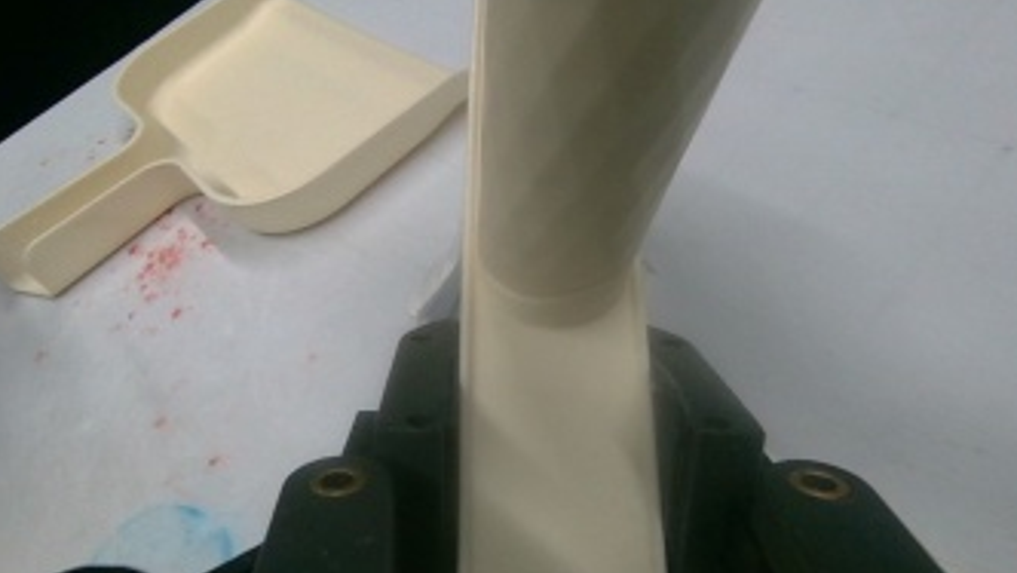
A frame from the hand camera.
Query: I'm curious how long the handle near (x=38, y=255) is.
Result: 8.3 cm
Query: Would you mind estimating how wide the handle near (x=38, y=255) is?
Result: 3.0 cm
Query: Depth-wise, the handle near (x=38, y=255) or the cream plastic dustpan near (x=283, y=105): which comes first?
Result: the handle
